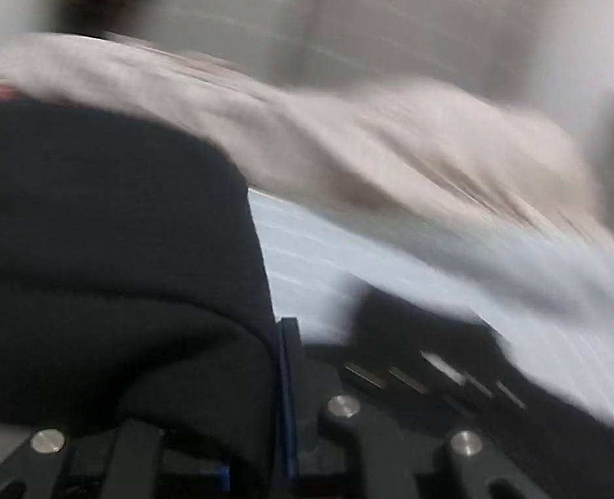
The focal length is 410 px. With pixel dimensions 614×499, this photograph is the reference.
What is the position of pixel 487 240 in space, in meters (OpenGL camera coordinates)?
(0.327, 0.012, -0.673)

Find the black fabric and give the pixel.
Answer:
(54, 275)

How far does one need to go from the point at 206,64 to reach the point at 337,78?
1154 mm

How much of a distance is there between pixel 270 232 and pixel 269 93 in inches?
12.09

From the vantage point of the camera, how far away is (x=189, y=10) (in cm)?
167.0

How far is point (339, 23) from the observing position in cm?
182.1

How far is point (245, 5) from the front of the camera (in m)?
1.705

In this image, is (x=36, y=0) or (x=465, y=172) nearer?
(x=465, y=172)

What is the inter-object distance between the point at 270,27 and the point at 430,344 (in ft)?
5.993

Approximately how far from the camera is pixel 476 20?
6.171 ft

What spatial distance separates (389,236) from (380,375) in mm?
348

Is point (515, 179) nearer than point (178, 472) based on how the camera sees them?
No

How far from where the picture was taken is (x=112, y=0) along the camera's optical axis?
56.25 inches

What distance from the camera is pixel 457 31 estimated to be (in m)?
1.906

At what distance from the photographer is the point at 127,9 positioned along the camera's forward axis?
1.545m

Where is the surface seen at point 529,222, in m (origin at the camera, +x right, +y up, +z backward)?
(0.460, 0.049, -0.737)

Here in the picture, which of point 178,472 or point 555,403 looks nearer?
point 178,472

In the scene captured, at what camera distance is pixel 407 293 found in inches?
22.88
